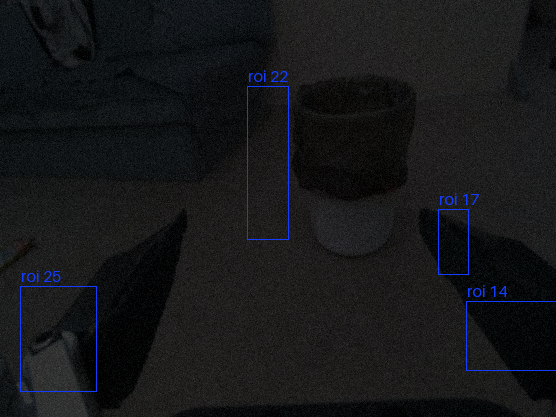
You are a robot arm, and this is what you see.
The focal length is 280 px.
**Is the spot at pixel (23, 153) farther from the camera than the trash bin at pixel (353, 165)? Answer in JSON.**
{"result": true}

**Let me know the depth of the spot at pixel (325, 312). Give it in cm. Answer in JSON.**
{"result_cm": 54.2}

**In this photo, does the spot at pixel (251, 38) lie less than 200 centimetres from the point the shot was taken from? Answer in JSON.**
{"result": true}

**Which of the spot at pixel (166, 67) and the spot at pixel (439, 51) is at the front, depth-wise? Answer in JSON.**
{"result": "spot at pixel (166, 67)"}

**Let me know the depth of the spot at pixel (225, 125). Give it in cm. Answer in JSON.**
{"result_cm": 115.4}

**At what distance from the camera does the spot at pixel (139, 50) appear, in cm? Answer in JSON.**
{"result_cm": 157.7}

